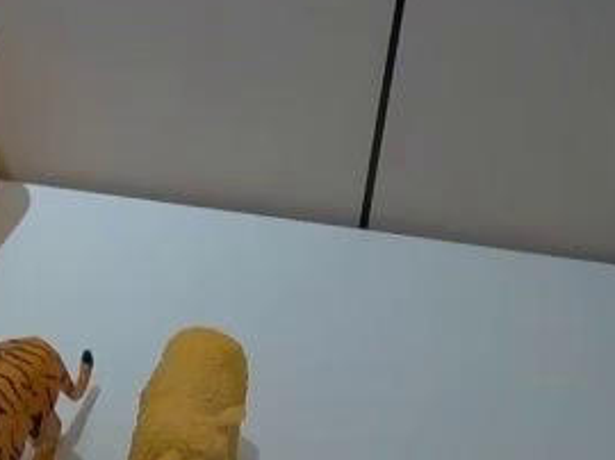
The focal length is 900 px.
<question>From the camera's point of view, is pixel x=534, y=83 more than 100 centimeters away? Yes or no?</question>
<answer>no</answer>
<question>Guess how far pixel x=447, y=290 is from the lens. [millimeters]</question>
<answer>about 426 millimeters</answer>
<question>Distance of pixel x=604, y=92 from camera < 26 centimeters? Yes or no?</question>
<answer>no</answer>
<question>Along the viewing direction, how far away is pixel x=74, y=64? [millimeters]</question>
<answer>about 449 millimeters</answer>
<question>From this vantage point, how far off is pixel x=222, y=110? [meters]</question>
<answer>about 0.454 meters</answer>
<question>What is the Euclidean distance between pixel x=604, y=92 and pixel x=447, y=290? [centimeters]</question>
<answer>about 12.1 centimeters</answer>
